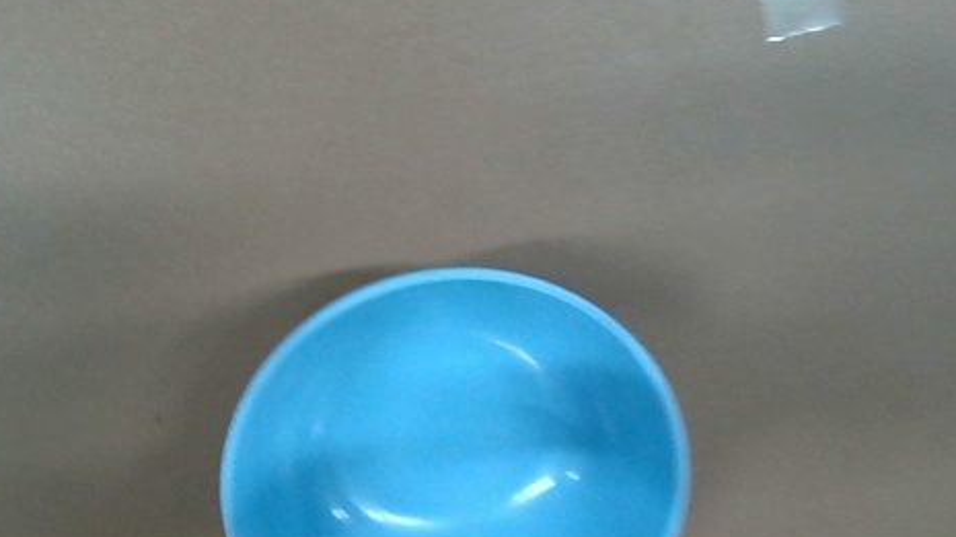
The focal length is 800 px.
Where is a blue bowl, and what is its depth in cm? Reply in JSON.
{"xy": [457, 449], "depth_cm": 27.8}
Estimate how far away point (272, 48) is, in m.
0.246
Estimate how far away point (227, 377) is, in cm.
27.5
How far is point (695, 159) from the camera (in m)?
0.262
